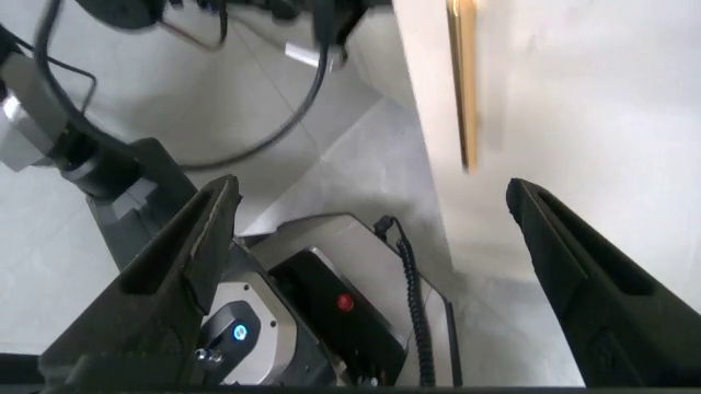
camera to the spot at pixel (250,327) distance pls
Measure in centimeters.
Looks like 49.4 centimeters.
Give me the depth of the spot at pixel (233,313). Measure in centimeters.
Close to 50.6 centimeters.
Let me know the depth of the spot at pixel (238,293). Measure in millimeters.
I'd estimate 510 millimeters.
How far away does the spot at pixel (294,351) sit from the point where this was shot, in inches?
The camera is 19.4 inches from the spot at pixel (294,351).
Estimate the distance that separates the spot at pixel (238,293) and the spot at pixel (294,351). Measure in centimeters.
Just about 11.2 centimeters.
